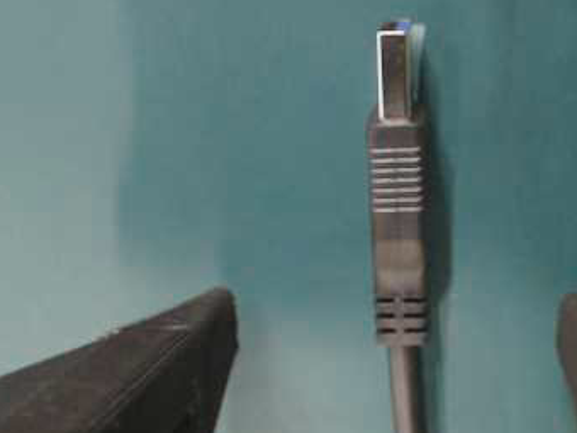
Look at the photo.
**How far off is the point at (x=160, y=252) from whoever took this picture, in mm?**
173 mm

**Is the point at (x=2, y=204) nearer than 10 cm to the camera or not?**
no

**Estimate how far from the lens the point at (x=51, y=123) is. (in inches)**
6.7 in

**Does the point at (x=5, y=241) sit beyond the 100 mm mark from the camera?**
yes

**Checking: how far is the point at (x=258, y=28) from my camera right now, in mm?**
167 mm

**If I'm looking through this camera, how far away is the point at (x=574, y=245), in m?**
0.167 m

